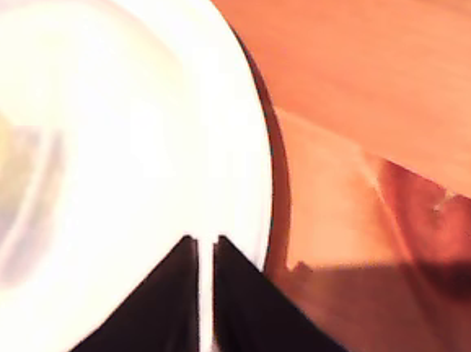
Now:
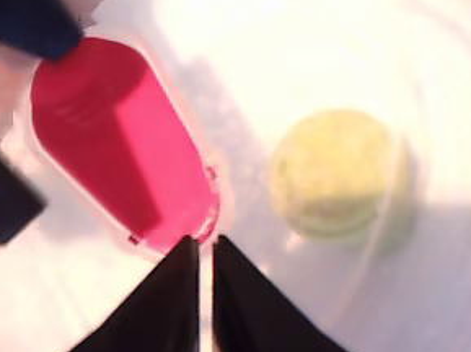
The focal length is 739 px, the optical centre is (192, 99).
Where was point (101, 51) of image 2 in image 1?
moved
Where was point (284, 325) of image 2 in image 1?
on the gripper
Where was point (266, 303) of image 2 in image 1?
on the gripper
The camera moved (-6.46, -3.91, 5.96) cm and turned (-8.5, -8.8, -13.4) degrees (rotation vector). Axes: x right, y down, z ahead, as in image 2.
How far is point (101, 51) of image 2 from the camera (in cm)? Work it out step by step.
Match in image 1: it moved, so can't triangulate
Estimated depth ≈ 16.6 cm
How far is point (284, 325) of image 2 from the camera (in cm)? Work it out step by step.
Match in image 1: it moves with the camera, so can't triangulate
Estimated depth ≈ 9.7 cm
